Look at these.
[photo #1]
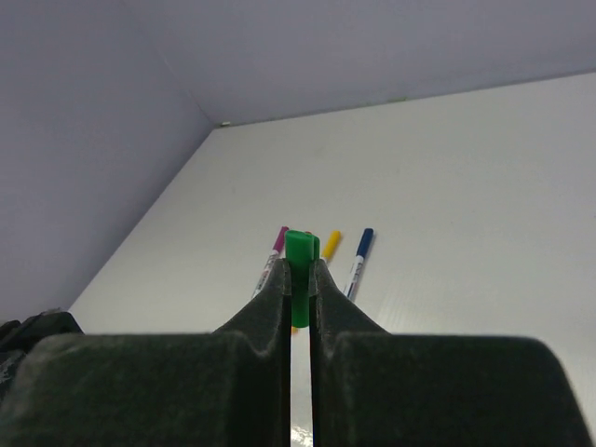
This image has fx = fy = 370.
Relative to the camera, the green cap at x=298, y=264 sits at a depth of 14.1 cm.
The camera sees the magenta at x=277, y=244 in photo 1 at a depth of 52.2 cm.
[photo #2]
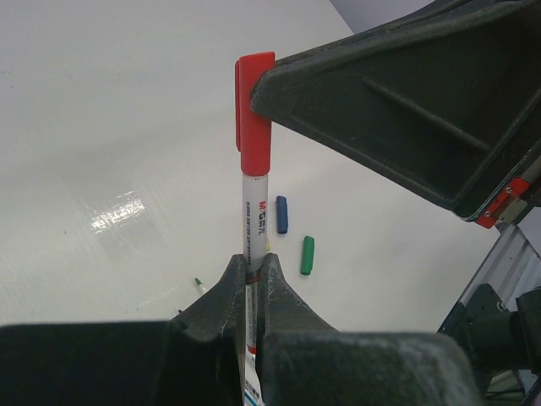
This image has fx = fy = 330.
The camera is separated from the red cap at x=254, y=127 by 11.5 cm.
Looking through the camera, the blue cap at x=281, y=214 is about 36.0 cm away.
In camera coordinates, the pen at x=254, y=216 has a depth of 12.8 cm.
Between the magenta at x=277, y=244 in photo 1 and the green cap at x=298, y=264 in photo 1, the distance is 38.3 cm.
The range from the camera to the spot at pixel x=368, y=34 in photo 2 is 10.3 cm.
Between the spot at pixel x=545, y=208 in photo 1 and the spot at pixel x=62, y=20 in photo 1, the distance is 83.9 cm.
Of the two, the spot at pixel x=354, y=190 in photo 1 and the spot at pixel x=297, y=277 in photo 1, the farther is the spot at pixel x=354, y=190 in photo 1.
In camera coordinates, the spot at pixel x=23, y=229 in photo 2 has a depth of 24.7 cm.
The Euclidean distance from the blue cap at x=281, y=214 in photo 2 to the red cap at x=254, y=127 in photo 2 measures 24.8 cm.
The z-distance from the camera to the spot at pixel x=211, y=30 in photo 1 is 73.1 cm.
